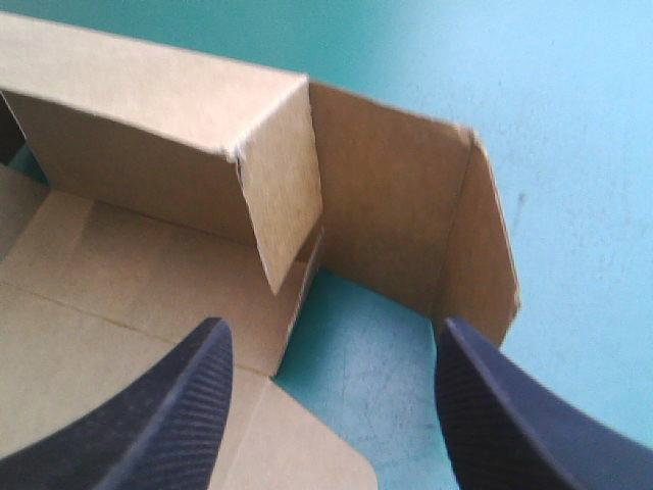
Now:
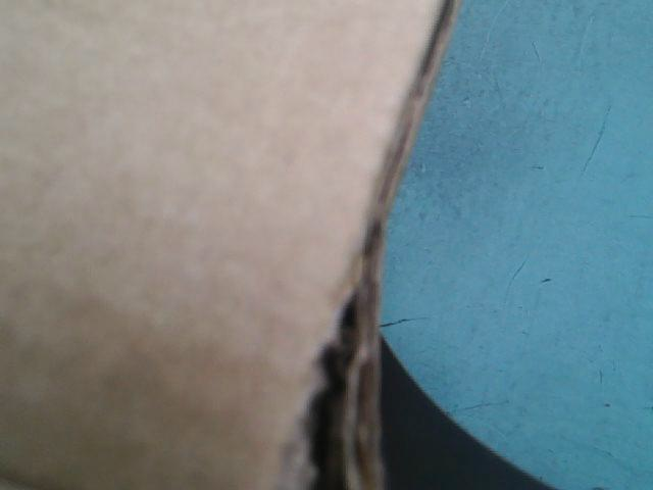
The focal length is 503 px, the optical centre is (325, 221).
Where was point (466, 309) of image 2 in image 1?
[361, 316]
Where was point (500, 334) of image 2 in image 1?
[379, 330]
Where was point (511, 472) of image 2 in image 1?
on the gripper
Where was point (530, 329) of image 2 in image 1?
[397, 328]
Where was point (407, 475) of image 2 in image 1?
on the gripper
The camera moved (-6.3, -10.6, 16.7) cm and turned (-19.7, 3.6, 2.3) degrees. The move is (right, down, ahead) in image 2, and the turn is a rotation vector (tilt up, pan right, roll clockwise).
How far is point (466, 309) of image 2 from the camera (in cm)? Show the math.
Match in image 1: (361, 316)
Lens distortion: small
Corrected for the turn = (361, 316) rotated by (19.7, -3.6, -2.3) degrees = (329, 140)
Parallax in y = 140 - 309 = -169 px
Pixels from centre = 140 - 221 = -81 px
Depth = (focal length · move down - pixels from centre · move ahead) / parallax = (503 · (-10.6) - (-81) · 16.7) / (-169) = (-5331.8 - (-1352.7)) / (-169) = -3979.1 / (-169) = 23.5 cm
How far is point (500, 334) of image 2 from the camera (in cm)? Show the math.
Match in image 1: (379, 330)
Lens distortion: small
Corrected for the turn = (379, 330) rotated by (19.7, -3.6, -2.3) degrees = (347, 153)
Parallax in y = 153 - 334 = -181 px
Pixels from centre = 153 - 221 = -68 px
Depth = (focal length · move down - pixels from centre · move ahead) / parallax = (503 · (-10.6) - (-68) · 16.7) / (-181) = (-5331.8 - (-1135.6)) / (-181) = -4196.2 / (-181) = 23.2 cm
